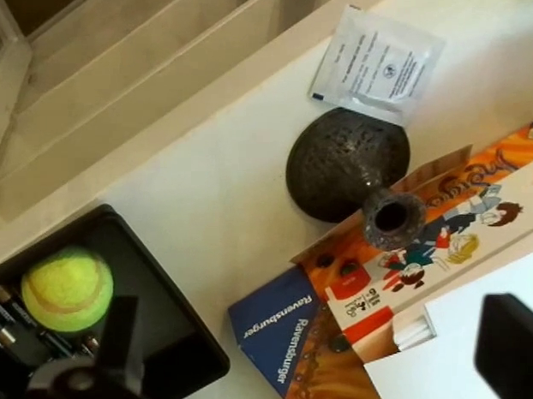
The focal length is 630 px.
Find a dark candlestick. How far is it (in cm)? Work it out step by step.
Location: (350, 165)
Edge pixels: (342, 220), (388, 123)
Apparent size = √((388 − 342)² + (220 − 123)²) = 107 px
Physical size ≈ 7.9 cm
Distance = focal length × physical size ÷ apparent size = 630 × 7.9 ÷ 107 = 46.5 cm
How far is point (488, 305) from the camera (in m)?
0.156
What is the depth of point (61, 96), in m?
1.064
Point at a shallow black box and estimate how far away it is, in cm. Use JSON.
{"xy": [165, 360], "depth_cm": 51.3}
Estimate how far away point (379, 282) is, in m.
0.433
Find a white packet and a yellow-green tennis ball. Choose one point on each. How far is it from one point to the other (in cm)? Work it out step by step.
White packet: pixel (378, 66), depth ≈ 42.6 cm
Yellow-green tennis ball: pixel (68, 288), depth ≈ 43.7 cm
Difference across the image ≈ 26.1 cm
Depth difference = 43.7 − 42.6 = 1.1 cm
Total distance = √(difference across the image² + depth difference²) = √(26.1² + 1.1²) = 26.1 cm
